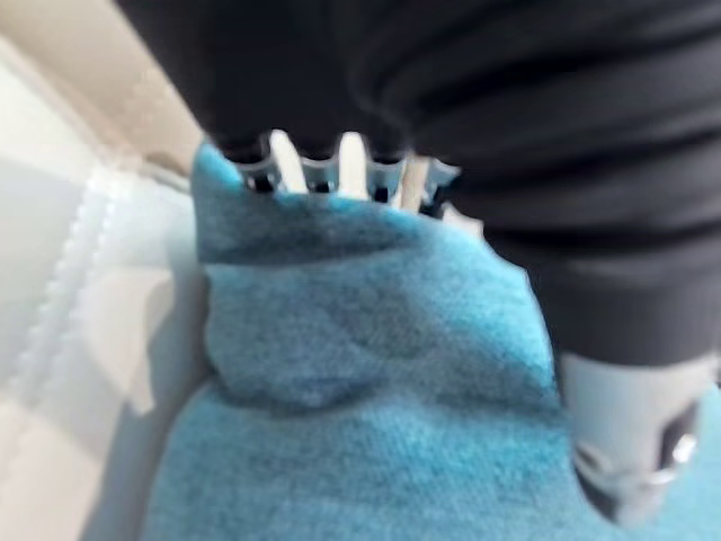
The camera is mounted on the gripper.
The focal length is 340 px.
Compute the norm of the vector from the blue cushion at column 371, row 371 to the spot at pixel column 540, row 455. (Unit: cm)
I get 5.5 centimeters.
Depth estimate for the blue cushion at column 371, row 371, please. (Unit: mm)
Close to 113 millimeters.
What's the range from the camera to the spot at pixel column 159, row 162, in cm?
About 13.1 centimeters.
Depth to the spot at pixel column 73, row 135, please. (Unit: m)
0.106 meters.
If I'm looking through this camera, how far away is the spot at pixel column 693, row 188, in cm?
I'd estimate 4.6 centimeters.
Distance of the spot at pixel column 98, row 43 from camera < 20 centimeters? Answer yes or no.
yes
